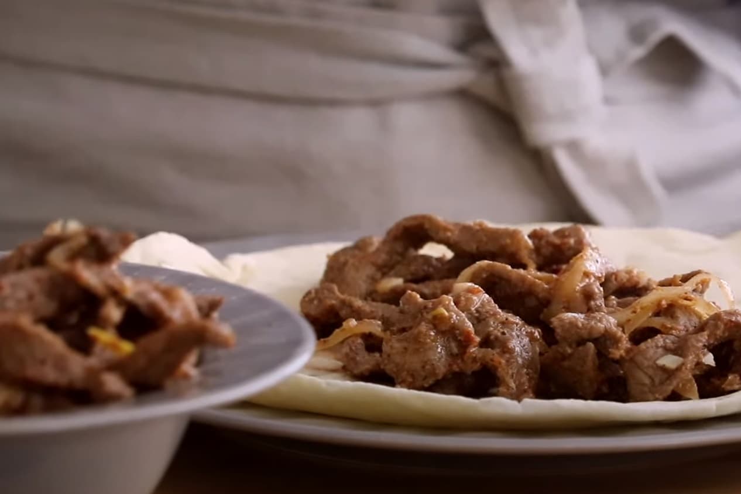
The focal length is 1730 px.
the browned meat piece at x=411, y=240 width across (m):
0.020
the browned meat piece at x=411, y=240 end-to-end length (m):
0.066
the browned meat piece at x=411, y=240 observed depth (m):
0.589
